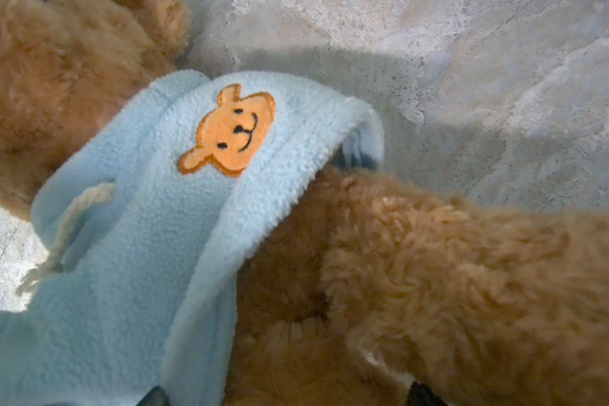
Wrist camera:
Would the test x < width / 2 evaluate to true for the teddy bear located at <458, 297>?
no

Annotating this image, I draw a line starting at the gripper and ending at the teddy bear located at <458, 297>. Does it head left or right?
right

